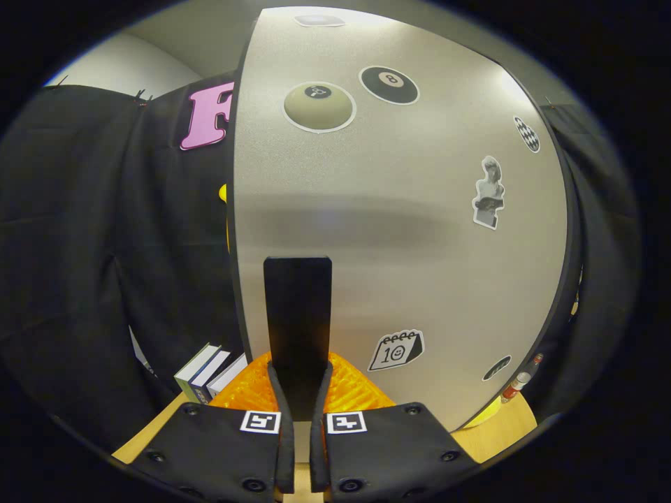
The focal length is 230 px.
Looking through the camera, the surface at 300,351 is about 111 mm away.
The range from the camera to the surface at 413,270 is 157 mm.
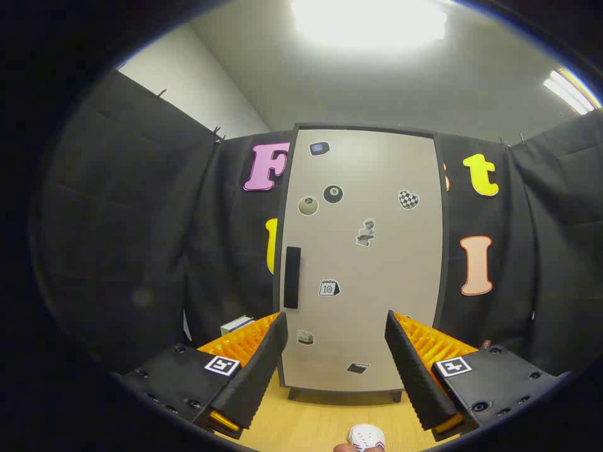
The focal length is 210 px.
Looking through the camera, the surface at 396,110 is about 1315 mm away.
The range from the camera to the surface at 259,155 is 1142 mm.
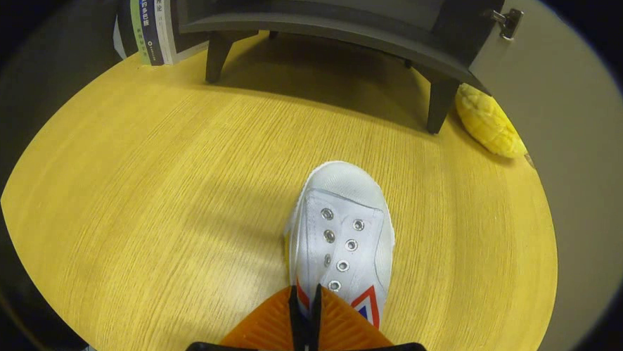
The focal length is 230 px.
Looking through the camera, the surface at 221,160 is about 221 mm away.
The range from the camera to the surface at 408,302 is 156 mm.
